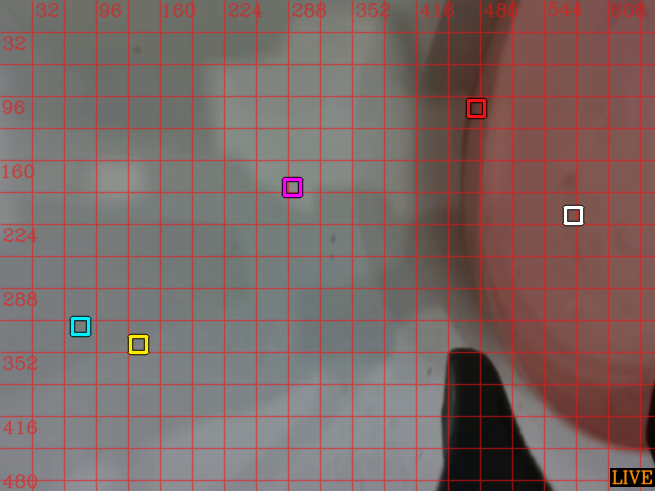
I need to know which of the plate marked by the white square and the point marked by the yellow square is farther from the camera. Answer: The plate marked by the white square is the more distant one.
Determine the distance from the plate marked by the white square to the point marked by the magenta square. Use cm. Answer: Estimated: 9.1 cm.
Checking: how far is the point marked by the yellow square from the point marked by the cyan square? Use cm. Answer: approx 1.6 cm
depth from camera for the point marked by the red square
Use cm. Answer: I'd estimate 18.1 cm.
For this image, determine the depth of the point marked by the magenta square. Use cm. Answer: 17.6 cm or so.
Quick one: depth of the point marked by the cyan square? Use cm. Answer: Its depth is about 16.6 cm.
